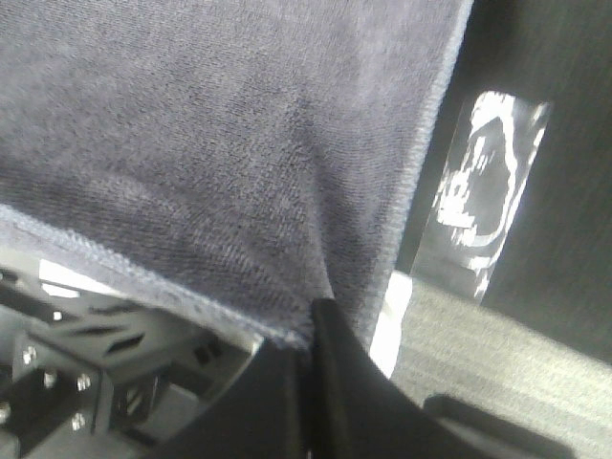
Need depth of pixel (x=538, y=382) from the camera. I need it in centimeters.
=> ~100.7 cm
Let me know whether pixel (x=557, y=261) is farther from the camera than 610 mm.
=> nope
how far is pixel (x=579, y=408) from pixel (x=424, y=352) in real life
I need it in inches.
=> ~12.8 in
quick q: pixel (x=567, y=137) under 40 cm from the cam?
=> yep
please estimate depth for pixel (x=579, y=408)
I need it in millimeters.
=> ~998 mm
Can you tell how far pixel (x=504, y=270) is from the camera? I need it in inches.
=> ~11.4 in
